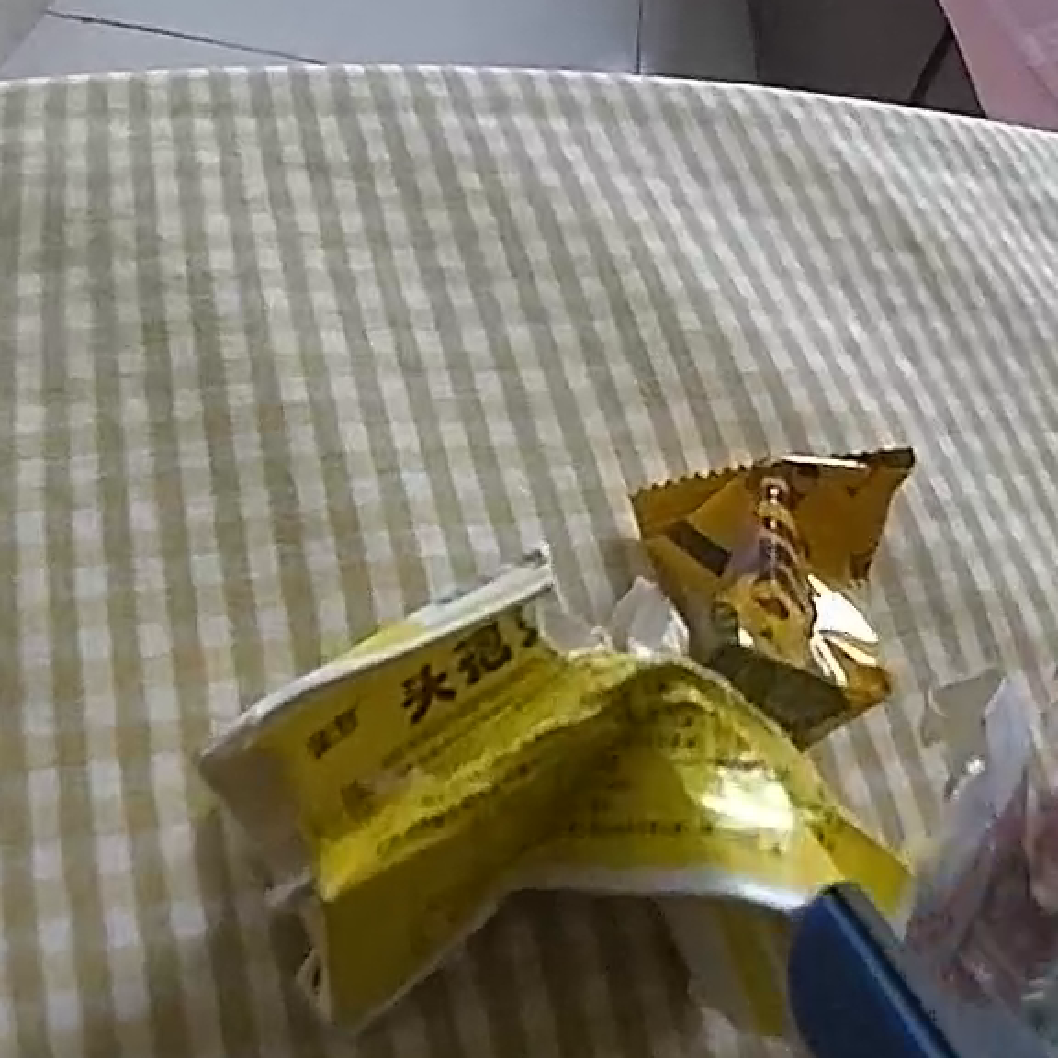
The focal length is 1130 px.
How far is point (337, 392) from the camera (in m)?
0.219
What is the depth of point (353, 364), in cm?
22.4
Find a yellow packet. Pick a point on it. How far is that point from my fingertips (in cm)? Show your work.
Where the fingertips would meet: at (366, 884), depth: about 13.1 cm
Yellow packet: at (450, 765), depth: about 14.4 cm
Forward = object depth - fingertip depth = 14.4 - 13.1 = 1.3 cm
Right of the fingertips: about 1.1 cm
Down from the fingertips: about -1.2 cm
Straight-line distance = sqrt(forward^2 + right^2 + down^2) = sqrt(1.3^2 + 1.1^2 + (-1.2)^2) = 2.1 cm
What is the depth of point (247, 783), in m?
0.145
